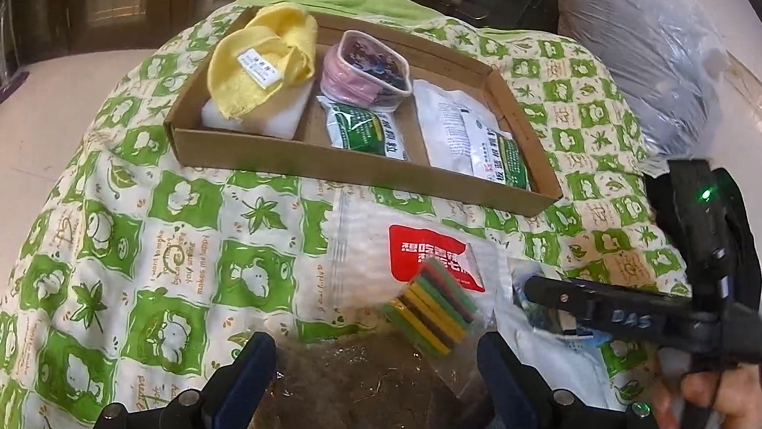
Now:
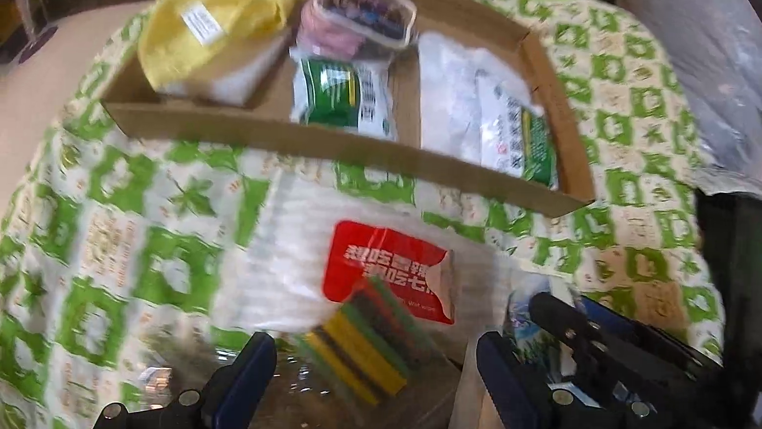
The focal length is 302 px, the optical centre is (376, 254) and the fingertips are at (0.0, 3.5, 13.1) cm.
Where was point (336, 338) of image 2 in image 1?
[415, 305]
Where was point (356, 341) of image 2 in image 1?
[430, 305]
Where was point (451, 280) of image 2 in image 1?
[475, 263]
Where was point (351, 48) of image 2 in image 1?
[371, 96]
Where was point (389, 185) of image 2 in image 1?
[413, 201]
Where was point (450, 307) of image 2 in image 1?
[480, 280]
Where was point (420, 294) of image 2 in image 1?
[457, 272]
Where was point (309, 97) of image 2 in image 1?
[343, 135]
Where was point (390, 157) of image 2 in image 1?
[411, 179]
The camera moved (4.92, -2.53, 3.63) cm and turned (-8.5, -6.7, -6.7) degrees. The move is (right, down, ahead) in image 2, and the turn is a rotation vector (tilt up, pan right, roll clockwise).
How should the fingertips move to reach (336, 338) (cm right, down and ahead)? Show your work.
Match in image 1: (415, 305)
Lens distortion: small
Corrected for the turn = (415, 305) rotated by (8.5, 6.7, 6.7) degrees = (447, 267)
Disparity in x = 447 - 336 = 111 px
Pixels from centre = 447 - 376 = 71 px
Depth = (focal length · move right - pixels from centre · move ahead) / disparity = (302 · 4.92 - 71 · 3.63) / 111 = (1485.84 - 257.73) / 111 = 1228.11 / 111 = 11.1 cm
Right of the camera = (x - centre x) · depth / focal length = (336 - 376) · 11.1 / 302 = -1.5 cm
Down from the camera = (y - centre y) · depth / focal length = (338 - 254) · 11.1 / 302 = 3.1 cm
Offset = (right, down, depth) - fingertips = (-1.5, 3.1, 11.1) - (0.0, 3.5, 13.1) = (-1.5, -0.4, -2.0) cm
Would closing now pinch that exact spot? yes
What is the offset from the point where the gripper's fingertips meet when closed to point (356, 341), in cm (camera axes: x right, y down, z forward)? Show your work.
Match in image 1: (430, 305)
Lens distortion: small
Corrected for the turn = (430, 305) rotated by (8.5, 6.7, 6.7) degrees = (462, 269)
Disparity in x = 462 - 356 = 106 px
Pixels from centre = 462 - 376 = 86 px
Depth = (focal length · move right - pixels from centre · move ahead) / disparity = (302 · 4.92 - 86 · 3.63) / 106 = (1485.84 - 312.18) / 106 = 1173.66 / 106 = 11.1 cm
Right of the camera = (x - centre x) · depth / focal length = (356 - 376) · 11.1 / 302 = -0.7 cm
Down from the camera = (y - centre y) · depth / focal length = (341 - 254) · 11.1 / 302 = 3.2 cm
Offset = (right, down, depth) - fingertips = (-0.7, 3.2, 11.1) - (0.0, 3.5, 13.1) = (-0.7, -0.3, -2.0) cm
Would closing now pinch that exact spot? yes
